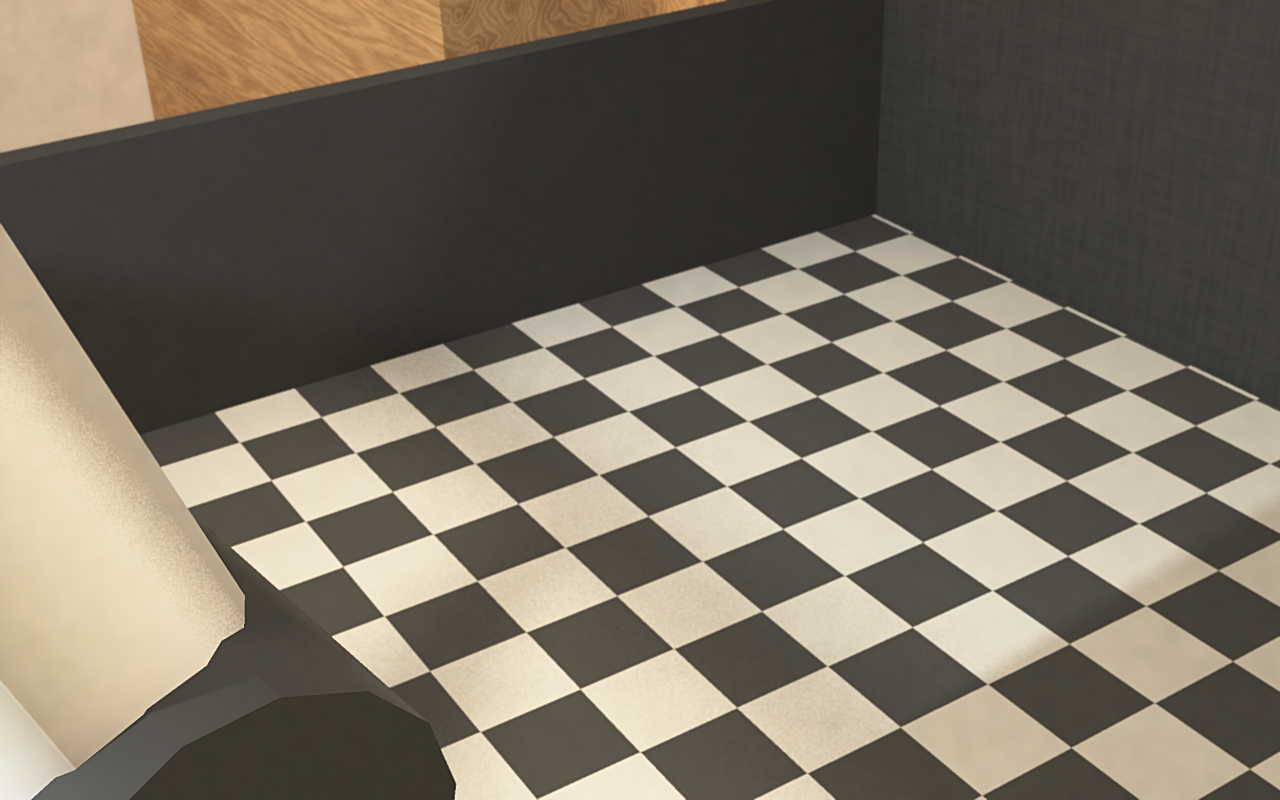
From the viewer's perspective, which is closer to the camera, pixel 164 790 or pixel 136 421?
pixel 164 790

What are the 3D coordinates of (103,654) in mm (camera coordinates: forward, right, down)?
(308, -104, 49)

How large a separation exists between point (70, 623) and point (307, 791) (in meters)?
0.065

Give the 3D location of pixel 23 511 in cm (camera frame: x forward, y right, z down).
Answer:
(28.7, -11.2, 2.0)

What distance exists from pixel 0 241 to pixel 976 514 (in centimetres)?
58.4

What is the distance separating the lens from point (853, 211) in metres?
1.120

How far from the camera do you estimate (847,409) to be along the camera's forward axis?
889 mm

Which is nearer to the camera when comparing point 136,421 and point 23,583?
point 23,583

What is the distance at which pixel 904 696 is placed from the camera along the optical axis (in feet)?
2.209

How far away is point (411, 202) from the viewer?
0.926m

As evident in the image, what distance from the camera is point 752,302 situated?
1013 mm

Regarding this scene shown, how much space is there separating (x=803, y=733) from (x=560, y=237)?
0.430 m

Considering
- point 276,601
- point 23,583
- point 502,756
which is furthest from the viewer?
point 502,756

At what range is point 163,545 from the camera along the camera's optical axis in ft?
1.053

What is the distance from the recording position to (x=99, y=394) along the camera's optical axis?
1.024 ft

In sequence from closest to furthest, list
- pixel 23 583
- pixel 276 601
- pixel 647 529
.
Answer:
pixel 23 583 → pixel 276 601 → pixel 647 529

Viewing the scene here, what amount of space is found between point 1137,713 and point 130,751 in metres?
0.467

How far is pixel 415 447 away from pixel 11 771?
0.557m

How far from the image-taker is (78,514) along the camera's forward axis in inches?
11.70

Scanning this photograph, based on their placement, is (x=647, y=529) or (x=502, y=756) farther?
(x=647, y=529)

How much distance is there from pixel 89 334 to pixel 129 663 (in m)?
0.579

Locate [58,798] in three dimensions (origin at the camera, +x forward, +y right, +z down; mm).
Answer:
(314, -115, 79)

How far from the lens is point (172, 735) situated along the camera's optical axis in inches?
12.28
